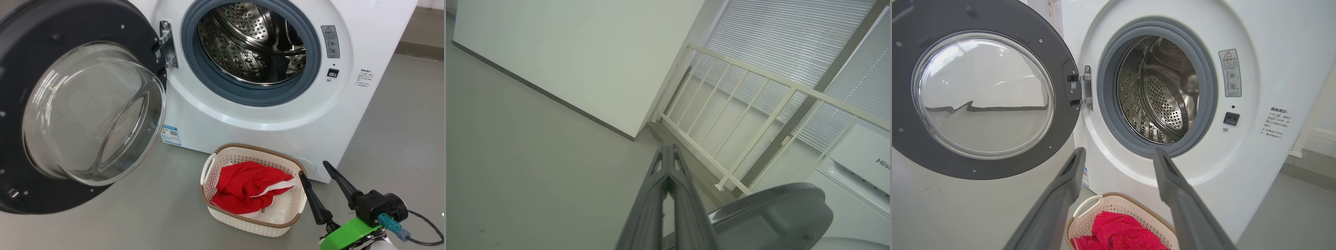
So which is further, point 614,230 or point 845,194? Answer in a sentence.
When point 614,230 and point 845,194 are compared by camera distance, the farther is point 614,230.
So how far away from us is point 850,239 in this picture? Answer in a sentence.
From the viewpoint of this photo, point 850,239 is 13.5 inches away.
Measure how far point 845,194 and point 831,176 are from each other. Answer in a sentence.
Going straight from point 845,194 to point 831,176 covers 1.8 inches.
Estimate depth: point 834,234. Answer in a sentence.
Relative to the camera, point 834,234 sits at a depth of 14.1 inches.
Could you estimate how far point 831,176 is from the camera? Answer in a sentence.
The camera depth at point 831,176 is 14.9 inches.
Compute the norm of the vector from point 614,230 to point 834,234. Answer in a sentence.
Point 614,230 and point 834,234 are 29.1 inches apart.
